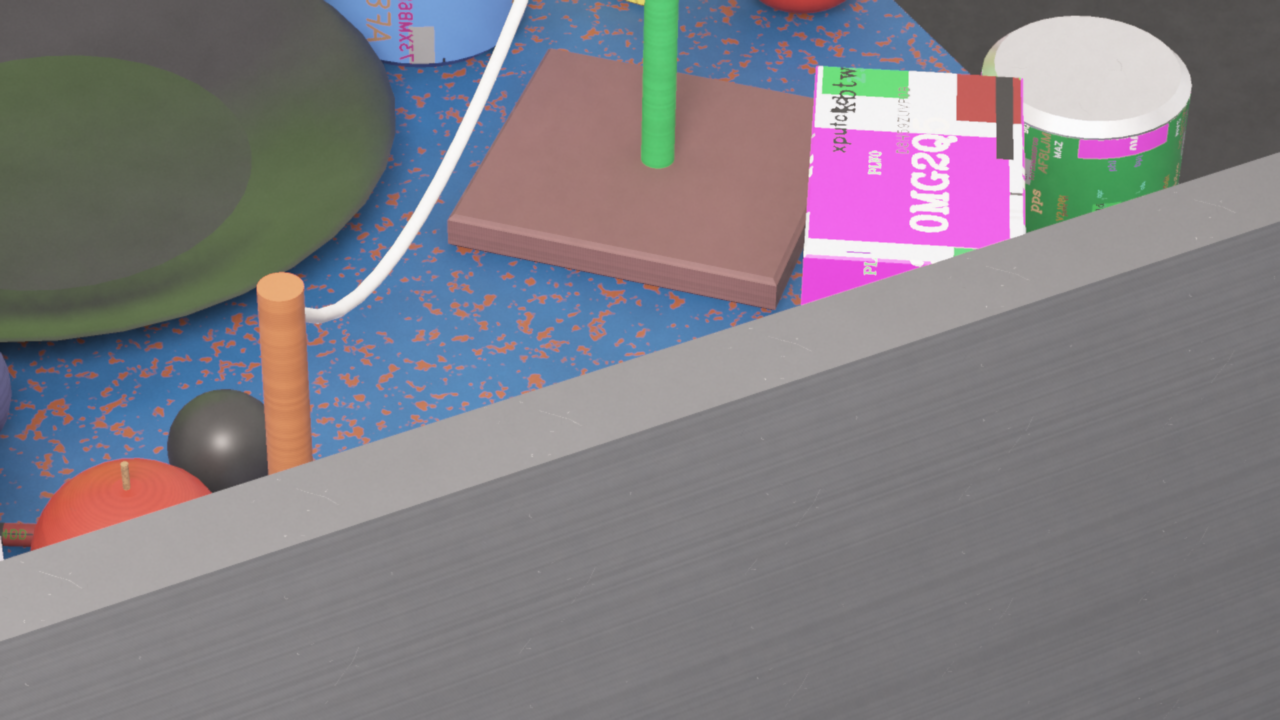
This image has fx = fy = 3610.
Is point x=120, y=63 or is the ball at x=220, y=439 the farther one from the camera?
Point x=120, y=63 is more distant.
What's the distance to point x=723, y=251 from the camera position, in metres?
Close to 1.35m.
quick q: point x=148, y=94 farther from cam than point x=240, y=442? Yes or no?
Yes
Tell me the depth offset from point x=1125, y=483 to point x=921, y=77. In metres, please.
0.40m more distance.
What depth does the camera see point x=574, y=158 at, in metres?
Looks like 1.39m.
